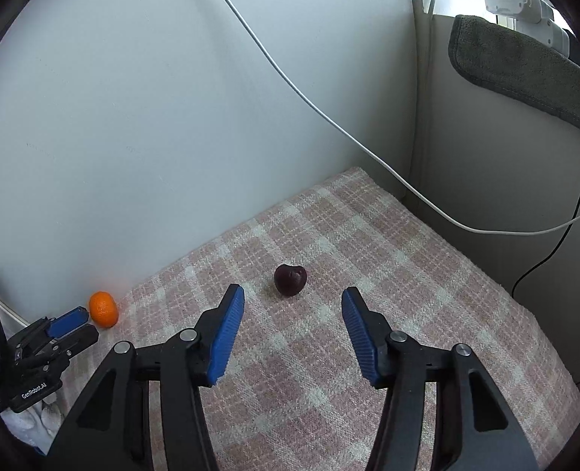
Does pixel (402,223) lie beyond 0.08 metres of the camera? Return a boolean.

true

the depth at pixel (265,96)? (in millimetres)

approx. 165 millimetres

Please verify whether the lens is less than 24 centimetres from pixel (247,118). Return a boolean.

true

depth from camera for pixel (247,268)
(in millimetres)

approx. 187 millimetres

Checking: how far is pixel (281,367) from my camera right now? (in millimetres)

approx. 132 millimetres

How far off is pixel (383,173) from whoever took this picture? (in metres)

approx. 0.31 metres

